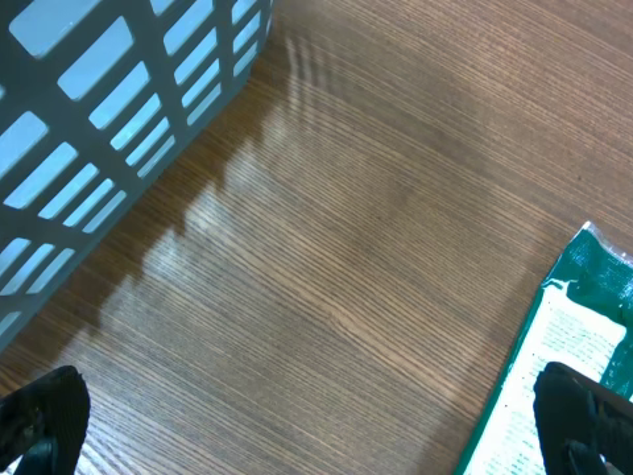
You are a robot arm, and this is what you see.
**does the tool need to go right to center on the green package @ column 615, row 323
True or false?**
true

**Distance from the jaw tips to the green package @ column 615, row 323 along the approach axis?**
~0.137 meters

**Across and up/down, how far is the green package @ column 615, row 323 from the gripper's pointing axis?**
right: 0.183 meters, down: 0.087 meters

